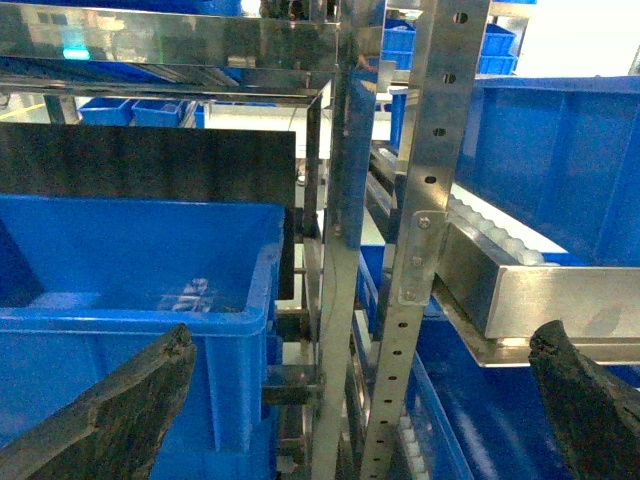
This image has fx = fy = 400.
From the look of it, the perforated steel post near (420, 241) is 449 mm from the camera.
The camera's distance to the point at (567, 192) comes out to 426 mm.
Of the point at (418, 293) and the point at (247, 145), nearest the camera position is the point at (418, 293).
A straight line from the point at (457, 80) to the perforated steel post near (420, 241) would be 169 mm long.
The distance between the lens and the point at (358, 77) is 328 mm.
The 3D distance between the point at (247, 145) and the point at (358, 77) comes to 324 mm.
